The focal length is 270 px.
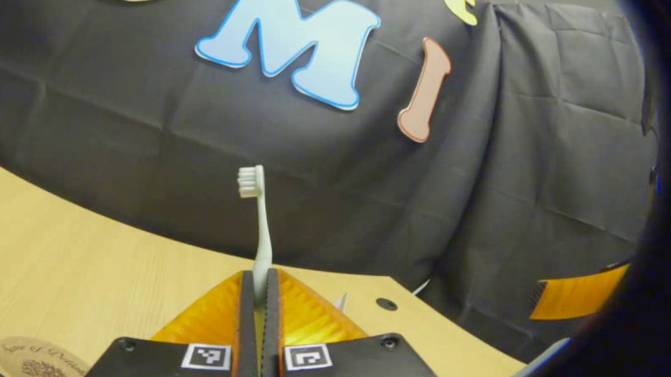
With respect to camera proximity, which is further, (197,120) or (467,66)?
(467,66)

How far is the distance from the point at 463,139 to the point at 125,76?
1011 mm

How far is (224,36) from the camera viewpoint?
1.558 ft

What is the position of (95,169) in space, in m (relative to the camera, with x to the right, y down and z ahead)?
(-0.502, -0.026, 0.405)

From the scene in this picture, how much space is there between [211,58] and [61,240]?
0.513 m

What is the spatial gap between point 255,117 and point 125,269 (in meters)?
0.438

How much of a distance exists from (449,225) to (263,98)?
2.675 feet

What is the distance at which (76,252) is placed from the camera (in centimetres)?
23.3

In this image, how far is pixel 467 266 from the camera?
857 millimetres

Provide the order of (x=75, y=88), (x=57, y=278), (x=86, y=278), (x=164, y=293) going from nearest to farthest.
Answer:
(x=57, y=278) < (x=86, y=278) < (x=164, y=293) < (x=75, y=88)

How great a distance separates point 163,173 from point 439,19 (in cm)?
98.9

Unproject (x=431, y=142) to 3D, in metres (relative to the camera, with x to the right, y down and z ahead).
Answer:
(0.304, -0.146, 0.789)

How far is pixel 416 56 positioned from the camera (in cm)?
68.8

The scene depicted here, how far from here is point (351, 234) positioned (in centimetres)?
75.1

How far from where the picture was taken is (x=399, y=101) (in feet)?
2.278

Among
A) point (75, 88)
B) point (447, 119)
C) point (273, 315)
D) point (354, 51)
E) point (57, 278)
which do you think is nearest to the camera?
point (273, 315)

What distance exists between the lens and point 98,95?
0.369 meters

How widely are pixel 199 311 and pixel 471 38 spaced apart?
45.55 inches

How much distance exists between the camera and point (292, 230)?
0.666m

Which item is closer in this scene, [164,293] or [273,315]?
[273,315]

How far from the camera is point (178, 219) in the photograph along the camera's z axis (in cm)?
52.9

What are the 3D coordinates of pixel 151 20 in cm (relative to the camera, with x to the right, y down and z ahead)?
(-38.8, -42.5, 38.0)
